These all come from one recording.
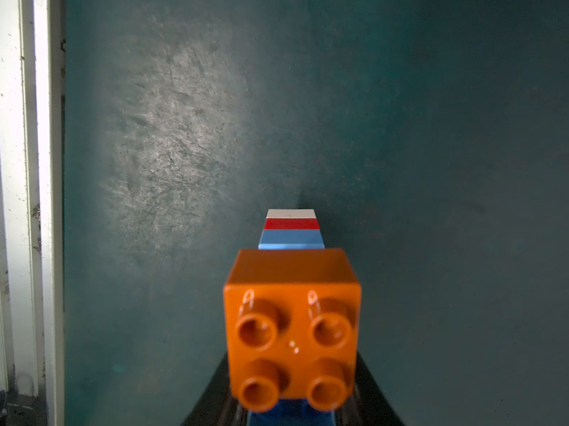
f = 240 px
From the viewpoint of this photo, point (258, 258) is 3 in away.
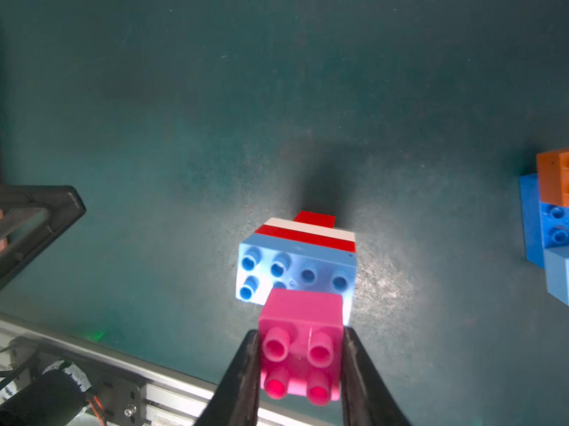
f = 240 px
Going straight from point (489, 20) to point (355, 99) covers 4 in.
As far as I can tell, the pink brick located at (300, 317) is 3 in from the camera.
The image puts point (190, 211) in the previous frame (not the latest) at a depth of 8 in.
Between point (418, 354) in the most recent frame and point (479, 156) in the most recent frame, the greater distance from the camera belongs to point (418, 354) in the most recent frame.
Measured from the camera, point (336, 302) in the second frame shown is 4 in away.
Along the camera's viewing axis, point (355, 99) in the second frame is 8 in out.
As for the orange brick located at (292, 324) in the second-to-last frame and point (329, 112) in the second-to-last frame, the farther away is point (329, 112) in the second-to-last frame.
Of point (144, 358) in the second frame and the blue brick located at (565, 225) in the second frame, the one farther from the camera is point (144, 358) in the second frame.
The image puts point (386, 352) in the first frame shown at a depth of 10 in.
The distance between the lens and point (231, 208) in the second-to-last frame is 8 in.
